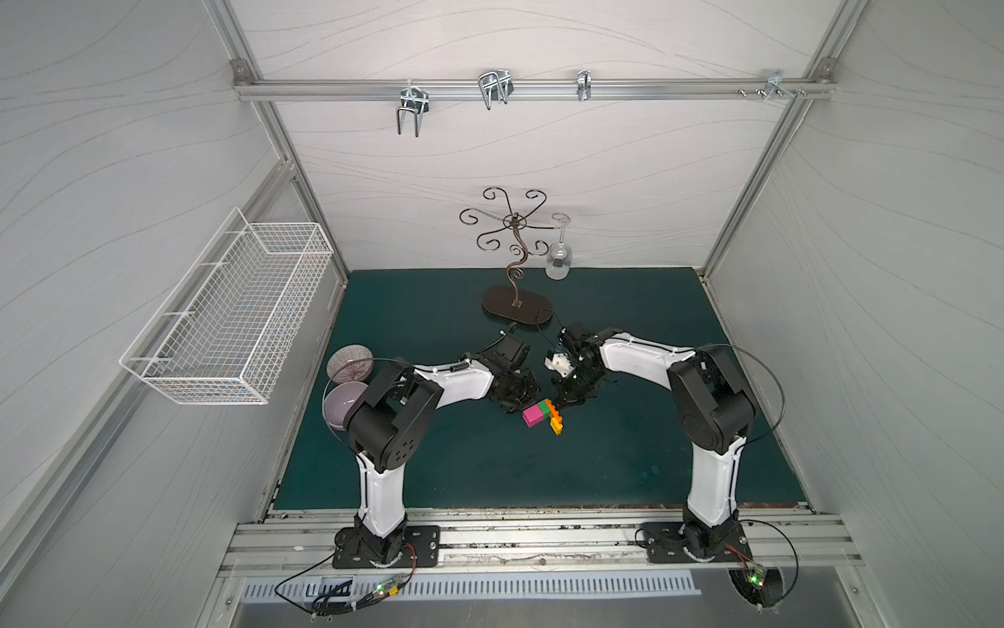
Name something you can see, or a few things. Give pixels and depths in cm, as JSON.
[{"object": "bronze scroll glass stand", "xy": [508, 302], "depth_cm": 112.9}]
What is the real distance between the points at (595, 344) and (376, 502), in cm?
45.0
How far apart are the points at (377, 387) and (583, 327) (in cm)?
45.9
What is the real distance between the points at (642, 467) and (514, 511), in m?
0.297
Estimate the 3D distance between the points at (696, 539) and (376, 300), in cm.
98.2
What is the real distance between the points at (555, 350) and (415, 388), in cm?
44.7
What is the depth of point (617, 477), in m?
0.839
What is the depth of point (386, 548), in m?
0.651
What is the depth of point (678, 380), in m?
0.531
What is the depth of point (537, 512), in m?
0.815
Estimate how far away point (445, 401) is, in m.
0.579
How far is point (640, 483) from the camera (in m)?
0.832
